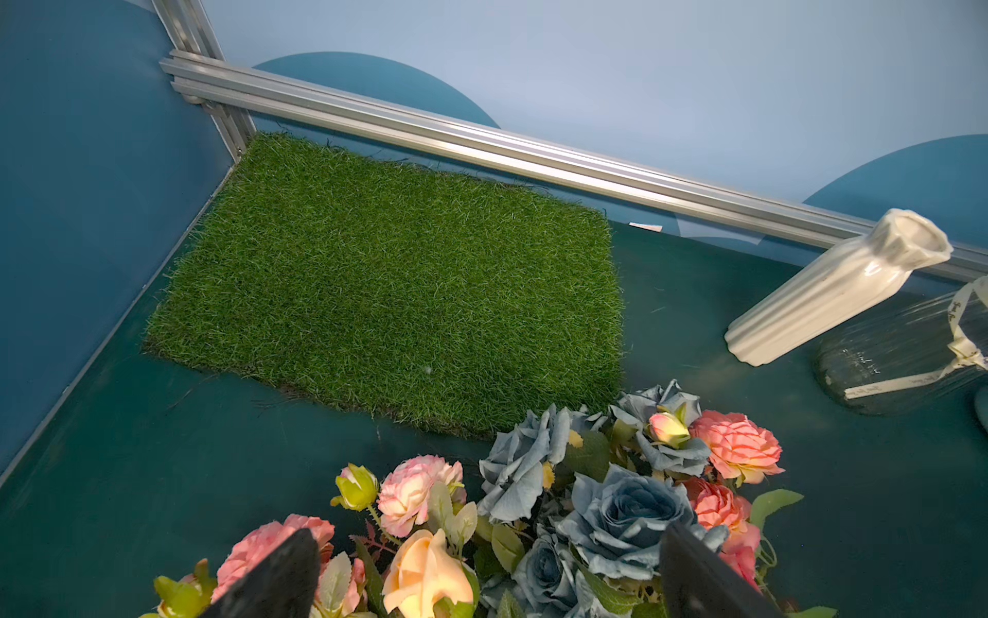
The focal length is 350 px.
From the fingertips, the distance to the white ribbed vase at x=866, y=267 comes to thirty-eight centimetres.
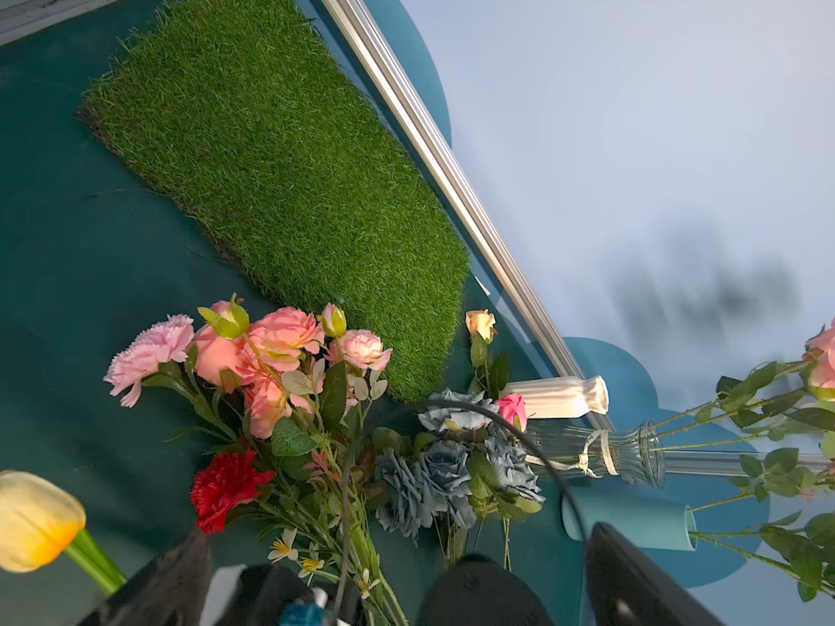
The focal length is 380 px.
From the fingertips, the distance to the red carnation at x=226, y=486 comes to twenty-five centimetres.
